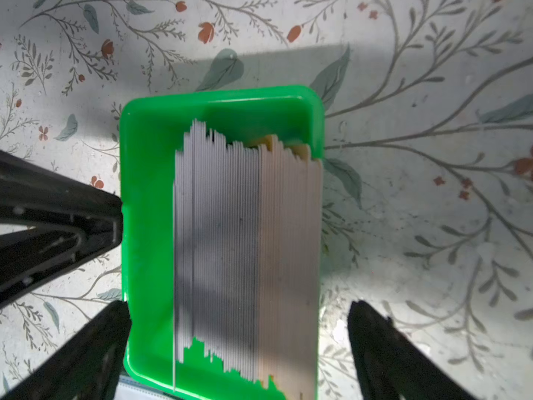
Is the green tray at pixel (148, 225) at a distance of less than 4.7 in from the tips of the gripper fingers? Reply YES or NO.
YES

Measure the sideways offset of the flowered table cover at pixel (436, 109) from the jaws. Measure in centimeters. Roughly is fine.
Probably 9 cm right.

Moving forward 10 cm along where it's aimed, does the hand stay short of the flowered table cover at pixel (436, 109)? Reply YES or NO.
NO

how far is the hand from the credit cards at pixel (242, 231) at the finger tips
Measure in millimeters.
Roughly 29 mm.

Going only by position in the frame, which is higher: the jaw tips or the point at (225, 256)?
In the frame, the point at (225, 256) appears higher than the jaw tips.

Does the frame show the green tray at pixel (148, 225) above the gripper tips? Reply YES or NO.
YES.

